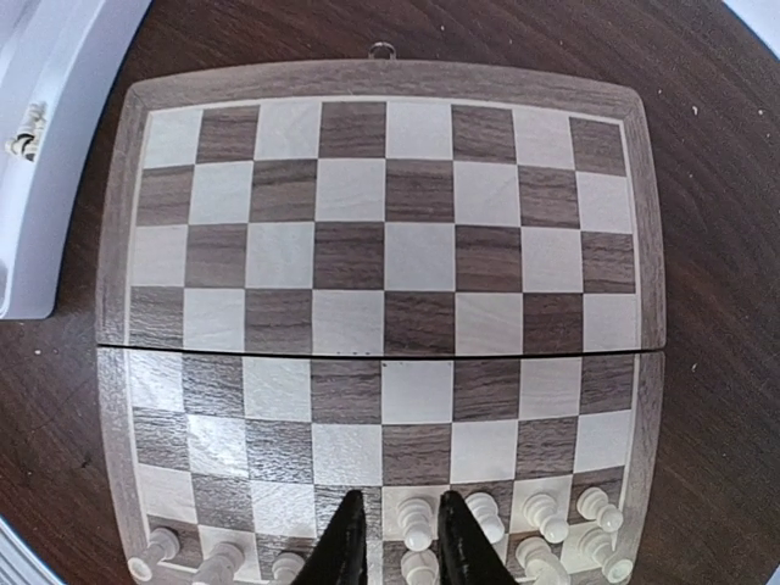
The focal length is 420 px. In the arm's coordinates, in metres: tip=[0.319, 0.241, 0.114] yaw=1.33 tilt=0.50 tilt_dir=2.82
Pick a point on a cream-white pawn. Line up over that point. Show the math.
Cream-white pawn: at (594, 545)
Where the gripper would land: (394, 431)
Error right in the picture ≈ 0.098 m
Error up in the picture ≈ -0.069 m
Picture right, in the arm's axes = (cos(yaw), sin(yaw)) = (cos(1.33), sin(1.33)) = (0.238, 0.971)
Picture up, in the arm's axes = (-sin(yaw), cos(yaw)) = (-0.971, 0.238)
Move = error right * picture right + error up * picture up = 0.098 * (0.238, 0.971) + (-0.069) * (-0.971, 0.238) = (0.090, 0.079) m
New position = tip + move = (0.319, 0.241) + (0.090, 0.079) = (0.409, 0.320) m
Distance to move = sqrt(0.090^2 + 0.079^2) = 0.120 m
Lined up already (within 0.02 m)? 0.120 >= 0.02, so no
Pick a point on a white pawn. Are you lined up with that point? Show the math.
White pawn: at (594, 506)
Where the gripper would land: (394, 431)
Error right in the picture ≈ 0.094 m
Error up in the picture ≈ -0.045 m
Picture right, in the arm's axes = (cos(yaw), sin(yaw)) = (cos(1.33), sin(1.33)) = (0.238, 0.971)
Picture up, in the arm's axes = (-sin(yaw), cos(yaw)) = (-0.971, 0.238)
Move = error right * picture right + error up * picture up = 0.094 * (0.238, 0.971) + (-0.045) * (-0.971, 0.238) = (0.066, 0.081) m
New position = tip + move = (0.319, 0.241) + (0.066, 0.081) = (0.385, 0.322) m
Distance to move = sqrt(0.066^2 + 0.081^2) = 0.104 m
Lined up (within 0.02 m)? 0.104 >= 0.02, so no
